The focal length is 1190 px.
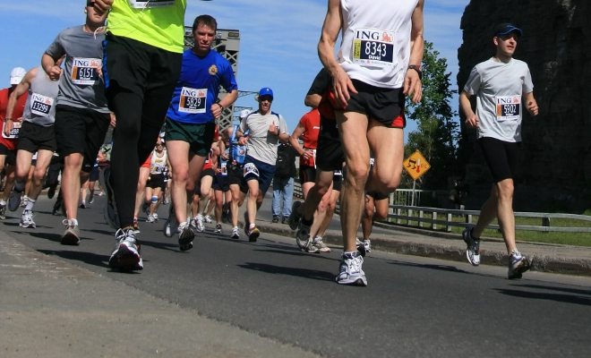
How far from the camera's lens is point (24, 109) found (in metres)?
14.6

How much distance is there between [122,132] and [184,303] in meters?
1.96

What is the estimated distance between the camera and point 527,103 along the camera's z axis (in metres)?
10.6

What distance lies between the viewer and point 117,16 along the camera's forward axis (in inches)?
298

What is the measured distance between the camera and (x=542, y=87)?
52656 mm

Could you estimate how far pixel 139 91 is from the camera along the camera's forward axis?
7410 millimetres

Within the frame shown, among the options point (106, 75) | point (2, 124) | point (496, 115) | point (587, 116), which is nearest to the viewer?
point (106, 75)

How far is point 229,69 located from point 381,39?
401 cm

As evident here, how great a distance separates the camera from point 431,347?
4562 millimetres

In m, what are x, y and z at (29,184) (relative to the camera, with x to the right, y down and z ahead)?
(-3.29, 0.07, 14.77)

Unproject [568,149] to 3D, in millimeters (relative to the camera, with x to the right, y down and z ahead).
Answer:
(11714, -1250, 51188)

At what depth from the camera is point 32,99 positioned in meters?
14.2

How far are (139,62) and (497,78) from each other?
4238 millimetres

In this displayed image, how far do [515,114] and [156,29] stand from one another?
13.5 feet

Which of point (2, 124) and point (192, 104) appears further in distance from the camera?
point (2, 124)

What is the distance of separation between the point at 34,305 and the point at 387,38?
3435 mm

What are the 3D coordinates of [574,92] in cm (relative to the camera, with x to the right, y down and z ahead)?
(1186, -367, 5066)

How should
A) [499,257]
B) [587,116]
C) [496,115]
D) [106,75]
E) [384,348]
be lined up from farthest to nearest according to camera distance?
[587,116] → [499,257] → [496,115] → [106,75] → [384,348]

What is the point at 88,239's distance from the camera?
11.8 m

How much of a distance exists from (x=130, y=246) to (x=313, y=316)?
1.98 m

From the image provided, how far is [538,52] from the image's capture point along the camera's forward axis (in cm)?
5447

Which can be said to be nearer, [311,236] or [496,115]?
[496,115]

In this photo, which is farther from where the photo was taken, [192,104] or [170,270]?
[192,104]
